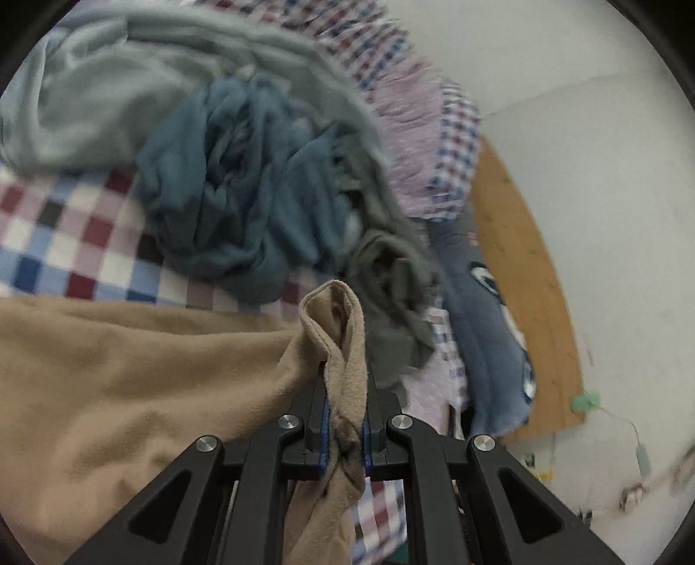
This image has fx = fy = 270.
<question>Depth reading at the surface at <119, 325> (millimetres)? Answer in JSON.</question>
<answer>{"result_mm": 128}</answer>
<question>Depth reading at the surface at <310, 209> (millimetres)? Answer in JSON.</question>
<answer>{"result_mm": 260}</answer>
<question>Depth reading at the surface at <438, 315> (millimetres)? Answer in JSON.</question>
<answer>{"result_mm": 658}</answer>
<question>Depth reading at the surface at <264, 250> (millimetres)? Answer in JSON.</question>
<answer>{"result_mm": 202}</answer>
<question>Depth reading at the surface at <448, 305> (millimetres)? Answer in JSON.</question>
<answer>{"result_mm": 712}</answer>
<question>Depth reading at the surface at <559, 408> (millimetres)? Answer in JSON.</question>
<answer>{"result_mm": 674}</answer>
